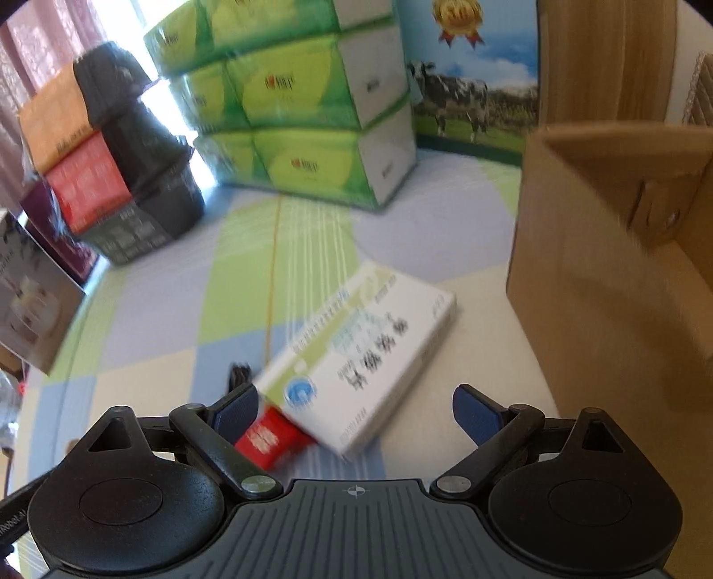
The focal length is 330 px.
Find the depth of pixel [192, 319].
around 280 mm
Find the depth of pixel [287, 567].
around 37 mm
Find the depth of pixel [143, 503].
around 44 mm
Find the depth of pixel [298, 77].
around 209 mm
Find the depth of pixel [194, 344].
around 264 mm
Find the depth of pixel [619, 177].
around 136 mm
